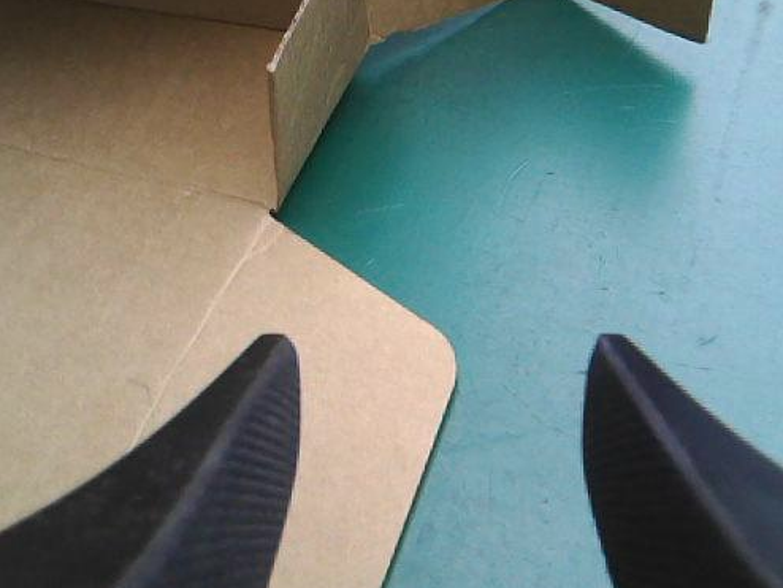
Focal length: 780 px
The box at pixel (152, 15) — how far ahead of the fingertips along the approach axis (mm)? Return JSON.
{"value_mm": 329}
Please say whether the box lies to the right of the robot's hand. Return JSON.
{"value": false}
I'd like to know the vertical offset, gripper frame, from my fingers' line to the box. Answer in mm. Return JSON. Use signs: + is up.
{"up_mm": 8}
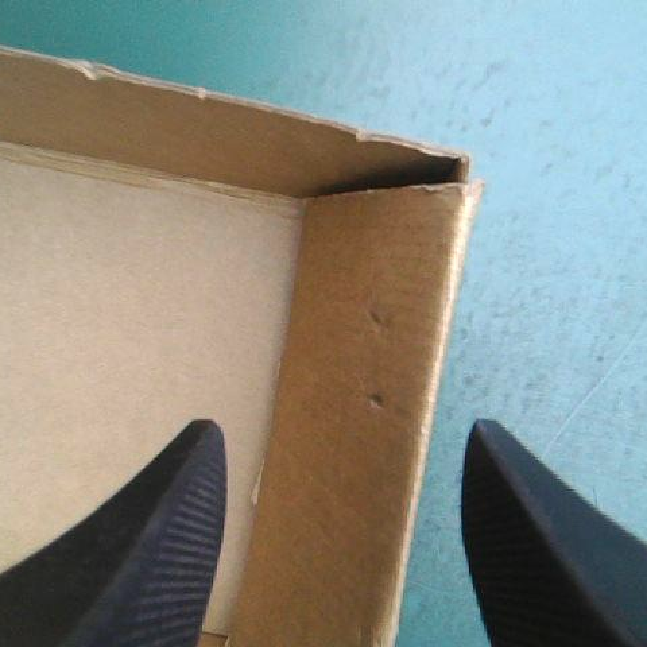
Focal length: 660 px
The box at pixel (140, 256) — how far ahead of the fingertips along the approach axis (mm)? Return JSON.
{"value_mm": 155}
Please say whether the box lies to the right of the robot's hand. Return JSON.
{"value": false}
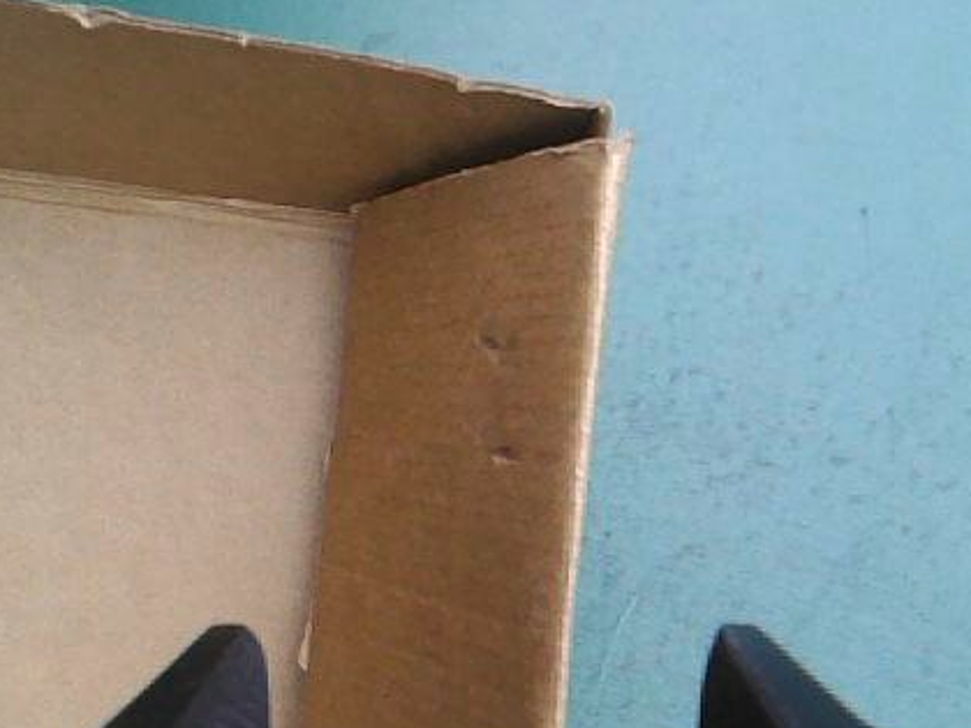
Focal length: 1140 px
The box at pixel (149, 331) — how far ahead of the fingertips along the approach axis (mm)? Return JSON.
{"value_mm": 173}
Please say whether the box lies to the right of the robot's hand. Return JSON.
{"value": false}
